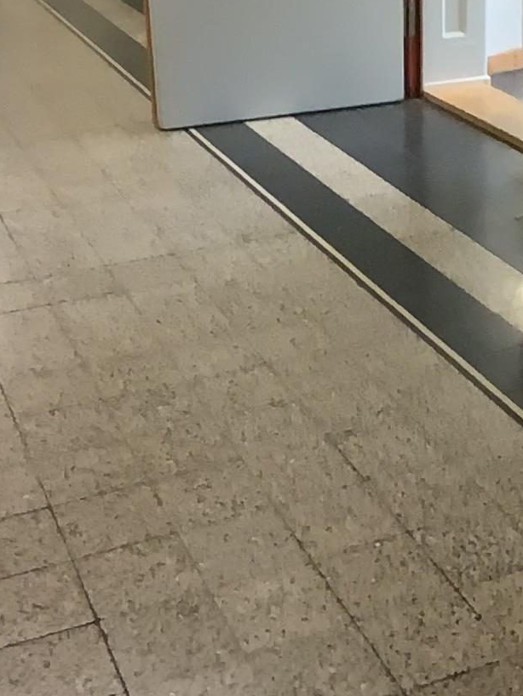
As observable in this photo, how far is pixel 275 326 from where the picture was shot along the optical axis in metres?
3.53

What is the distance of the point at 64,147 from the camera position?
4.91 metres

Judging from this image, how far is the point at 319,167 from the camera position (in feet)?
15.3

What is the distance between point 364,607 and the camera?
8.03 feet

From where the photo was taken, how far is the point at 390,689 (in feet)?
7.37

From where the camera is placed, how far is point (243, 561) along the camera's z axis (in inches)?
102

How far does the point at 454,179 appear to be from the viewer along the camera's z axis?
451 centimetres

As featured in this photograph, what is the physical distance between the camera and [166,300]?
3.70 meters

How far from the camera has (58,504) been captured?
281 centimetres

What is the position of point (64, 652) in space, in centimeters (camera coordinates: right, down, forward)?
(-33, 50, 240)
